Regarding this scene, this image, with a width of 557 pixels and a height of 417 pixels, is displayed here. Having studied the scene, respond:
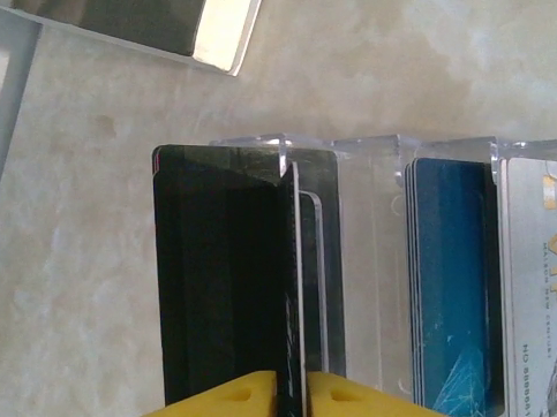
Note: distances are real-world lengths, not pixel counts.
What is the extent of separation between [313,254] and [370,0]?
0.440ft

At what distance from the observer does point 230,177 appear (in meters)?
0.121

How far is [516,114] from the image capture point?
0.178 metres

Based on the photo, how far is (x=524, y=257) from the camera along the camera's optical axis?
0.138 m

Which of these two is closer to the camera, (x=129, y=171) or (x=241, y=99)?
(x=241, y=99)

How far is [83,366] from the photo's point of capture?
0.959 ft

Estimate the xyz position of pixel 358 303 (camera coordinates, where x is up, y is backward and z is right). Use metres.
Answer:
(-0.029, -0.136, 0.024)

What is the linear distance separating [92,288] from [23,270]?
70 mm

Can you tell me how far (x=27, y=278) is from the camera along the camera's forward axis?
31.8cm

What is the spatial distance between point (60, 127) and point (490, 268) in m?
0.275

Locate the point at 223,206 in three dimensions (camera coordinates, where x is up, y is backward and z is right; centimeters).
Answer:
(0.0, -12.0, -1.4)

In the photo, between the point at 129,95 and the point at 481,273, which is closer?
the point at 481,273

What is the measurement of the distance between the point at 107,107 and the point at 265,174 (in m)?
0.197

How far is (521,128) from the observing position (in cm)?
17.7

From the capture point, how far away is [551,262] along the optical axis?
0.483 feet

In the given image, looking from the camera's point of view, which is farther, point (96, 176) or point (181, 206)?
point (96, 176)

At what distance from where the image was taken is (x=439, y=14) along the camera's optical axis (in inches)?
7.54

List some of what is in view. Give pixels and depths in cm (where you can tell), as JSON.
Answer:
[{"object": "clear tray", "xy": [376, 148]}, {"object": "white VIP card", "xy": [547, 288], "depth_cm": 14.5}, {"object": "black card", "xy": [220, 277], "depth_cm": 11.8}]
